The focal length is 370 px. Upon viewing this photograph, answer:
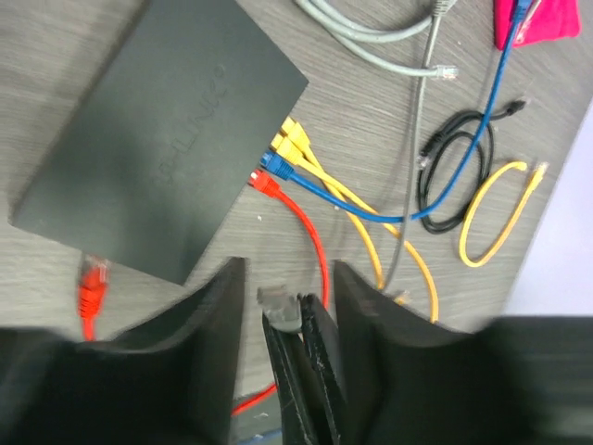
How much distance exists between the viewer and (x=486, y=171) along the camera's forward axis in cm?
46.4

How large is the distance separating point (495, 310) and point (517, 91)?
0.393m

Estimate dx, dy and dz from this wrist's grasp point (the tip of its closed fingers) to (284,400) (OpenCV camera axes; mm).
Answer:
(-2, 58, 7)

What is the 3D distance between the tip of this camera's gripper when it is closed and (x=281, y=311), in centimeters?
2.0

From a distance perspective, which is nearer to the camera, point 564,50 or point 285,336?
point 285,336

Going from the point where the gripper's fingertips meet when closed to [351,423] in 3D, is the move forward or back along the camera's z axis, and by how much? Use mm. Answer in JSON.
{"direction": "back", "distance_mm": 54}

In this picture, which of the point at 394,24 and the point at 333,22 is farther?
the point at 394,24

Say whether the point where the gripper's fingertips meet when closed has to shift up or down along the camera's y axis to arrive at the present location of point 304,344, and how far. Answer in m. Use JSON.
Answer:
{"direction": "down", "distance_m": 0.036}

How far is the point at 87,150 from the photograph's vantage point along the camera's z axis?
17.8 centimetres

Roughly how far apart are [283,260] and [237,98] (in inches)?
5.70

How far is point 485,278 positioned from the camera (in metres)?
0.585

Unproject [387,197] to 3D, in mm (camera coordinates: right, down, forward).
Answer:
(91, -27, 368)

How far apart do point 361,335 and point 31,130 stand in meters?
0.194

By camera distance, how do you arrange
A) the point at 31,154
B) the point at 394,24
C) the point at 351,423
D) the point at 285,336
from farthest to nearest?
the point at 394,24 → the point at 31,154 → the point at 285,336 → the point at 351,423

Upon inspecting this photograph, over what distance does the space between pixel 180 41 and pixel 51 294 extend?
16.1 cm

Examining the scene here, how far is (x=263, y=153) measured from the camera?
237mm

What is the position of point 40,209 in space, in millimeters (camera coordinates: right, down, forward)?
(-124, -7, 174)

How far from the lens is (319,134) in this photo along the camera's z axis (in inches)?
11.42

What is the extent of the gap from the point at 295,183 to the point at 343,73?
0.306 ft

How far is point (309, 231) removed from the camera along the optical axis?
0.305 metres

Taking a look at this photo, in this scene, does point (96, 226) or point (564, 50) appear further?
point (564, 50)

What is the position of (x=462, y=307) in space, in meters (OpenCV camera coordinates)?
(0.259, 0.130, 0.567)

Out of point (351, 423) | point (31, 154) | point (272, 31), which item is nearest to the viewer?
point (351, 423)

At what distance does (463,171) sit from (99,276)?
39.7cm

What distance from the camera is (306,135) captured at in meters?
0.267

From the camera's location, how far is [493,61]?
398 millimetres

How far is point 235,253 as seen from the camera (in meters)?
0.280
